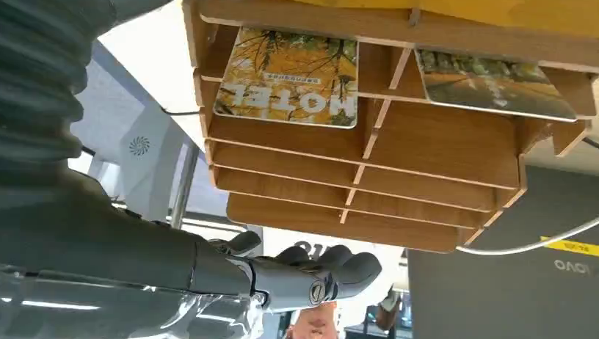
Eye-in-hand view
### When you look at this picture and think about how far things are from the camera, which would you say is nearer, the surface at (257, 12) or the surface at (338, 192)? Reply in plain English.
The surface at (257, 12) is closest.

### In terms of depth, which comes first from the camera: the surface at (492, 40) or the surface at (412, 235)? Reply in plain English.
I'd say the surface at (492, 40).

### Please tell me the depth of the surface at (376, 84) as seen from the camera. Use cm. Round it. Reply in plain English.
The depth is 15 centimeters.

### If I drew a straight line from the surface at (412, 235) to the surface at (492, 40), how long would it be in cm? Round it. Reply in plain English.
It's about 16 centimeters.

